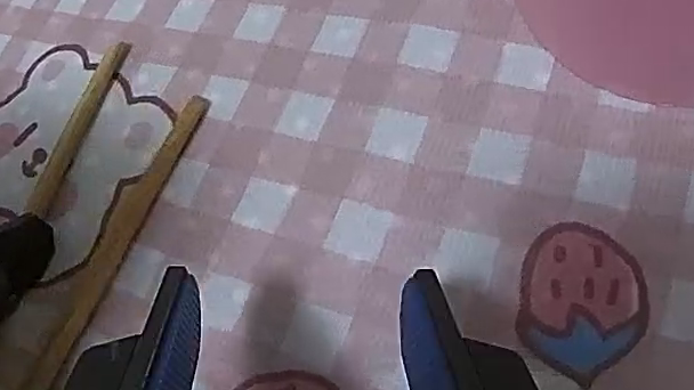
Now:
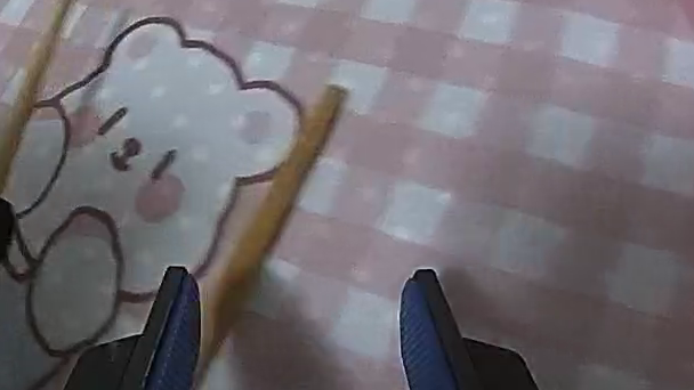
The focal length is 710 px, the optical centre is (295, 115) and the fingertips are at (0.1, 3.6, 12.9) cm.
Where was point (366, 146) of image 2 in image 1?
[227, 149]
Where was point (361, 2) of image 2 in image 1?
[234, 25]
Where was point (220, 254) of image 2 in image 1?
[101, 244]
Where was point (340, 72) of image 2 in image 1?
[211, 86]
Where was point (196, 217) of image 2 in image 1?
[84, 214]
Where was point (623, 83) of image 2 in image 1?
[457, 86]
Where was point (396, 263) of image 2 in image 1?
[246, 249]
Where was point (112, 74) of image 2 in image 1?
[28, 95]
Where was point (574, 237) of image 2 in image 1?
[402, 223]
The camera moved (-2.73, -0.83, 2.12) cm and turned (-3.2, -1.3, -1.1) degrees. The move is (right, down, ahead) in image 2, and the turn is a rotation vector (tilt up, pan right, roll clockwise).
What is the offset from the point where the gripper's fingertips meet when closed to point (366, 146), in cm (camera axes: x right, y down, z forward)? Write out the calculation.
In image 1: (227, 149)
Lens distortion: small
Without the rotation = (227, 149) rotated by (3.2, 1.3, 1.1) degrees = (243, 108)
Parallax in x = 243 − 366 = -123 px
Pixels from centre = 243 − 295 = -52 px
Depth = (focal length × move right − pixels from centre × move ahead) / parallax = (710 × (-2.73) − (-52) × 2.12) / (-123) = (-1938.3 − (-110.24)) / (-123) = -1828.06 / (-123) = 14.9 cm
Right of the camera = (x − centre x) × depth / focal length = (366 − 295) × 14.9 / 710 = 1.5 cm
Down from the camera = (y − centre y) × depth / focal length = (146 − 115) × 14.9 / 710 = 0.7 cm
From the fingertips = (right, down, depth) − fingertips = (1.5, 0.7, 14.9) − (0.1, 3.6, 12.9) = (1.4, -2.9, 2.0) cm
Between the fingers? no
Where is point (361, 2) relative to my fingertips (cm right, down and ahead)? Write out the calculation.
In image 1: (234, 25)
Lens distortion: small
Without the rotation = (234, 25) rotated by (3.2, 1.3, 1.1) degrees = (252, -16)
Parallax in x = 252 − 361 = -109 px
Pixels from centre = 252 − 295 = -43 px
Depth = (focal length × move right − pixels from centre × move ahead) / parallax = (710 × (-2.73) − (-43) × 2.12) / (-109) = (-1938.3 − (-91.16)) / (-109) = -1847.14 / (-109) = 16.9 cm
Right of the camera = (x − centre x) × depth / focal length = (361 − 295) × 16.9 / 710 = 1.6 cm
Down from the camera = (y − centre y) × depth / focal length = (2 − 115) × 16.9 / 710 = -2.7 cm
From the fingertips = (right, down, depth) − fingertips = (1.6, -2.7, 16.9) − (0.1, 3.6, 12.9) = (1.5, -6.3, 4.0) cm
Between the fingers? no
